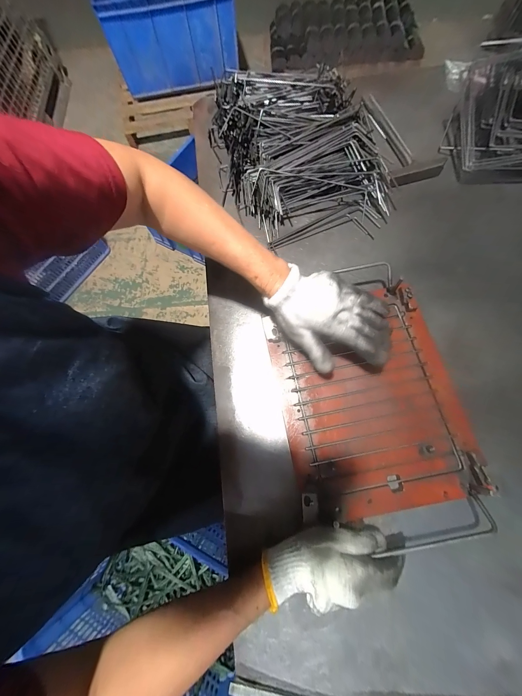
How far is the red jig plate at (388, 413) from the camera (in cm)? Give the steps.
Edge pixels: (374, 290), (431, 504)
Real size ≈ 31.2 cm
Size in the image = √((431 − 374)² + (504 − 290)²) = 221 px
Focal length ≈ 250 px
Depth = focal length × real size / size in the image = 250 × 31.2 / 221 = 35.3 cm
